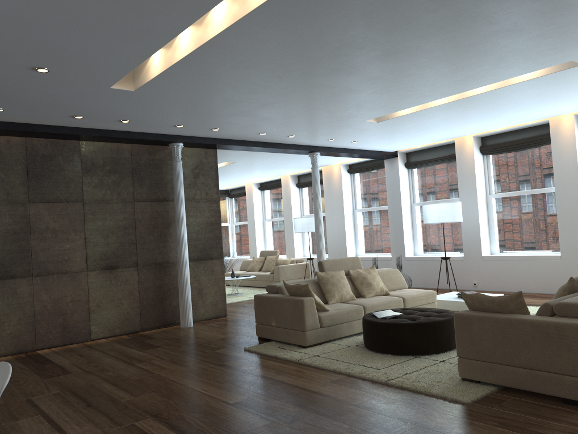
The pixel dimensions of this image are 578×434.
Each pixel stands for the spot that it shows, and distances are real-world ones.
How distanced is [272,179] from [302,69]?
9.73m

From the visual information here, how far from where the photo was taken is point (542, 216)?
9099 millimetres

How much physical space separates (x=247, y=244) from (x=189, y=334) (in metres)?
9.35

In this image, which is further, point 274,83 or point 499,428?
point 274,83

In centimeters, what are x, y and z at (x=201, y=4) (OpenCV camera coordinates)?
(-62, -150, 355)

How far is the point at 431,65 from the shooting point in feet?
17.2

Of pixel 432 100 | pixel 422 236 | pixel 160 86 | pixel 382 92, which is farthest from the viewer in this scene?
pixel 422 236

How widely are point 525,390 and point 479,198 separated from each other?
636 cm

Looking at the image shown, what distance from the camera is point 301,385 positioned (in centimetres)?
445

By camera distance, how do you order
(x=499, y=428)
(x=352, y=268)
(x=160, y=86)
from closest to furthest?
(x=499, y=428) → (x=160, y=86) → (x=352, y=268)

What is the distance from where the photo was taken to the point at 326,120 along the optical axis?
7531 mm

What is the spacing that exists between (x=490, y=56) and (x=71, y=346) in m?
6.36

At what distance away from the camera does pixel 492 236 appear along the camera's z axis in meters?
9.85

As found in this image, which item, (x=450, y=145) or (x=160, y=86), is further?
(x=450, y=145)

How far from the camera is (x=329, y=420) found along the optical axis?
3.58 meters

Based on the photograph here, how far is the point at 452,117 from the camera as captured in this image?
7.89 meters

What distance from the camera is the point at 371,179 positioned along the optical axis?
12.3 metres

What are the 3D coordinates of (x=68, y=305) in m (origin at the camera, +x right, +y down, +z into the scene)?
(-3.10, 1.25, 7.07)

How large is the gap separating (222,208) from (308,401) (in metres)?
13.4

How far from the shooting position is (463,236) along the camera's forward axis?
9.98m

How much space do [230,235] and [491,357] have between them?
13.6 metres

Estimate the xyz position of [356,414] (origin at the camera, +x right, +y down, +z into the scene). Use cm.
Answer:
(49, 143, 366)
